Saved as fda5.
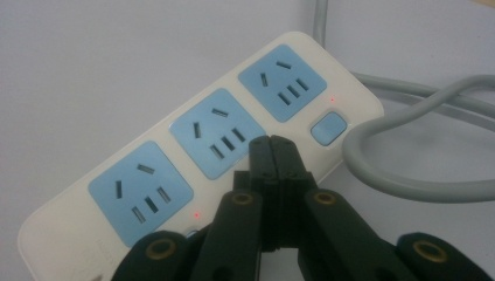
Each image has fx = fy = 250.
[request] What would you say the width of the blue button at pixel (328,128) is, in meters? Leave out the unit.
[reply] 0.011
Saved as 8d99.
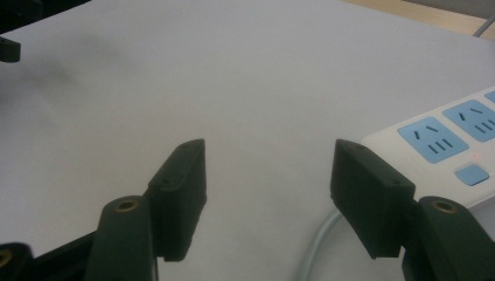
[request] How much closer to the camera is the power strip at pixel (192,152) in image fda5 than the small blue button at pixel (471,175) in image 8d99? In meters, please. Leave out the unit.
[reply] 0.047
